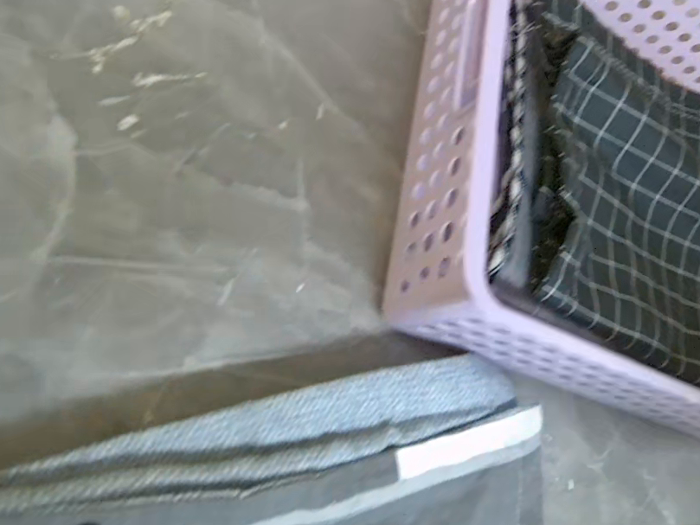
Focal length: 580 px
### How far away does the surface at (479, 122) sit from the point where this was shot? (in inches) Roughly is fine.
9

### camera to the surface at (644, 4) distance pls
(in inches) Roughly is fine.
14

### How much distance separates the camera from the surface at (392, 15)? (in inches) Roughly is fine.
13

### How far from the camera would you say the surface at (692, 226) is? (in inches) Roughly is fine.
13

### Estimate, in the real 3D scene, the distance from the surface at (692, 226) to the surface at (479, 122). (in inches) Roughly is fine.
7

### Verify: the surface at (526, 118) has smaller depth from the camera than the surface at (421, 47). Write 1 for yes and 0 for no.
1

### What's the depth of the surface at (358, 221) in this frame? (in inches) Roughly is fine.
11

